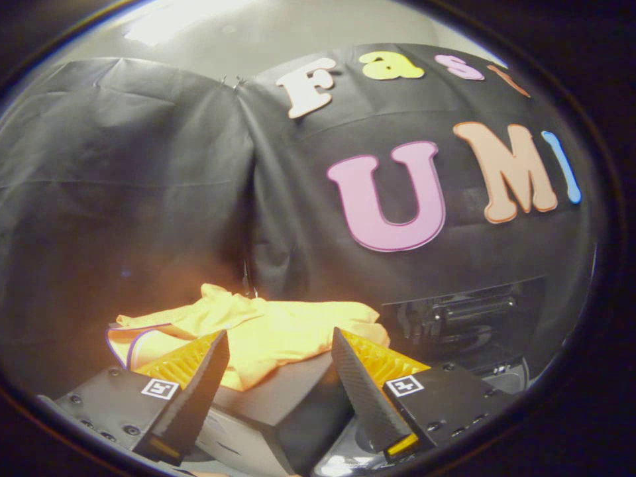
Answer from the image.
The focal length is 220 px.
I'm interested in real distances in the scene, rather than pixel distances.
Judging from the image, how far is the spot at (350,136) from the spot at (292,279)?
Approximately 50.9 cm
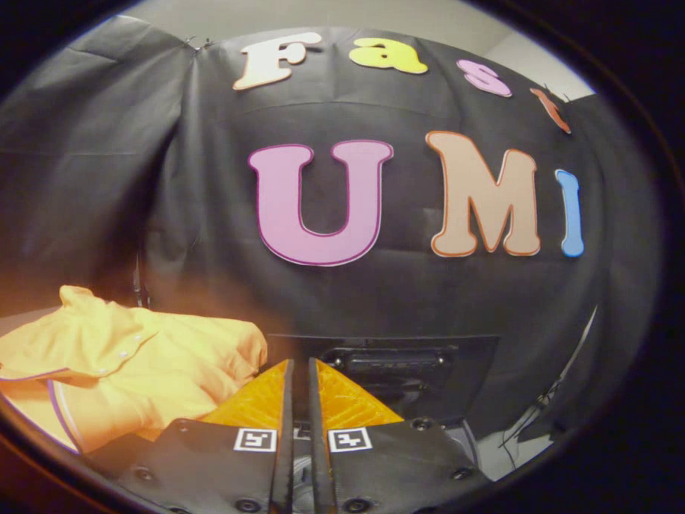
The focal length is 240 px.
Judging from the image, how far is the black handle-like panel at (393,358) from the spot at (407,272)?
Approximately 23.6 cm
